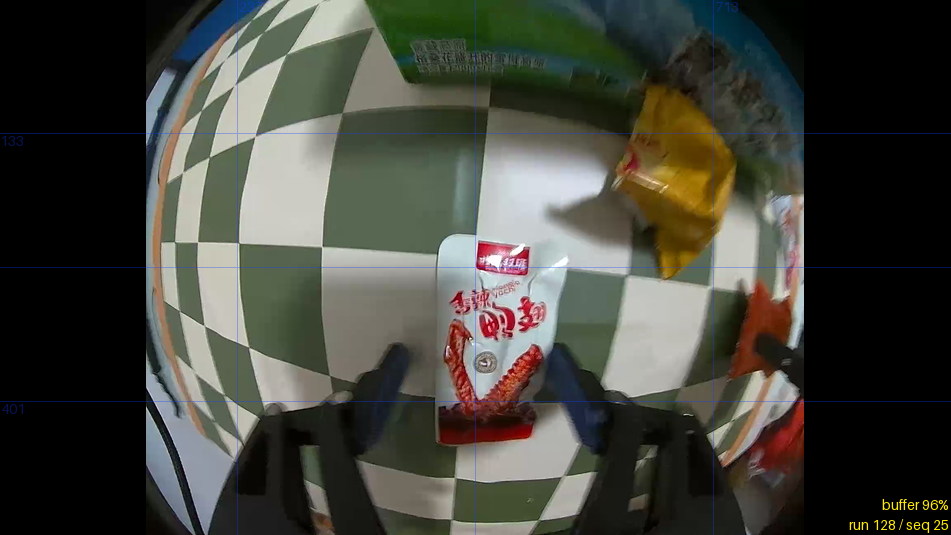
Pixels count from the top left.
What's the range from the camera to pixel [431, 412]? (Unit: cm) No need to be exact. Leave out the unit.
13
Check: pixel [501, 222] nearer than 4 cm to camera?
No.
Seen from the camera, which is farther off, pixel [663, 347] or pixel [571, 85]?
pixel [663, 347]
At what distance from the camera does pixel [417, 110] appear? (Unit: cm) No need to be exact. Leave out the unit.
10
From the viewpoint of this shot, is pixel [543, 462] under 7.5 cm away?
No.
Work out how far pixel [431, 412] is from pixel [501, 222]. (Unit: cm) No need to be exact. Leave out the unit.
11
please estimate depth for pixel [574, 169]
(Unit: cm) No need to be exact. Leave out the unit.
10
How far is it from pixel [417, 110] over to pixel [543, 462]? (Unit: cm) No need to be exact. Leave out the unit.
23
